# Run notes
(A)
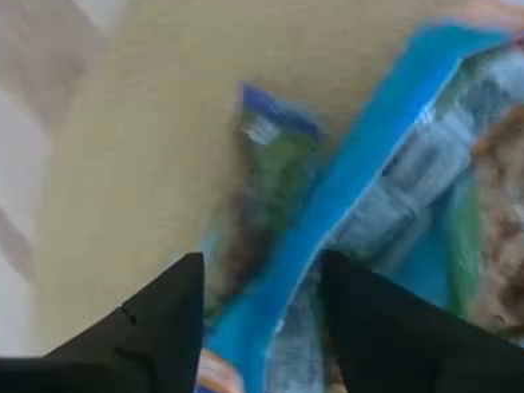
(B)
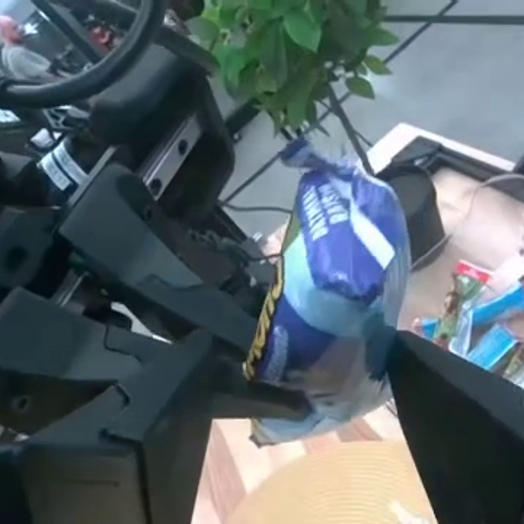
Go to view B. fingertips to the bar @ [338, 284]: Right by 0 cm; up by 2 cm; back by 2 cm
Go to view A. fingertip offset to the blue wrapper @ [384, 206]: Right by 3 cm; up by 2 cm; back by 0 cm
